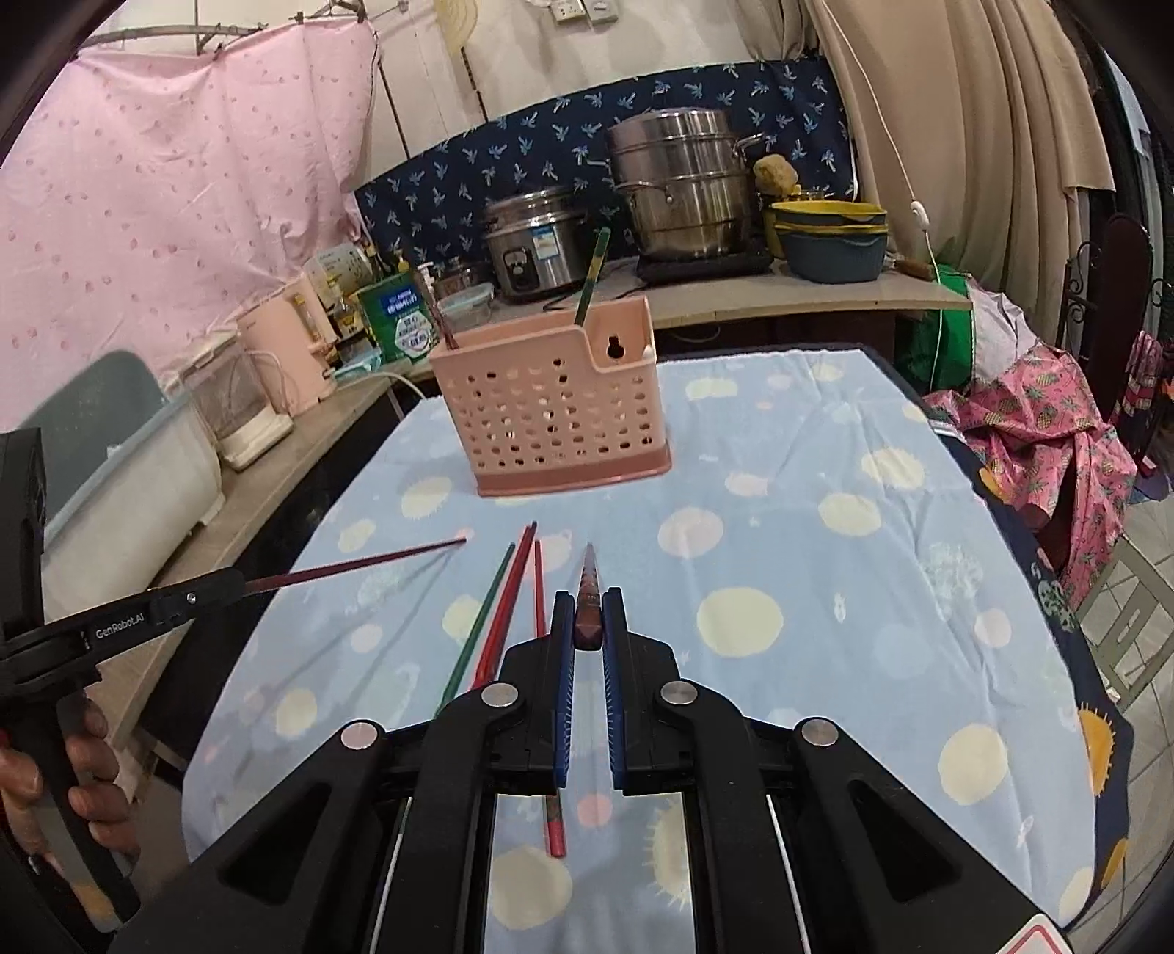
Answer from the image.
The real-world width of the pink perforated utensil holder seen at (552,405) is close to 0.177 m.
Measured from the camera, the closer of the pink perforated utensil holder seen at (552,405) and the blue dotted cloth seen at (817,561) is the blue dotted cloth.
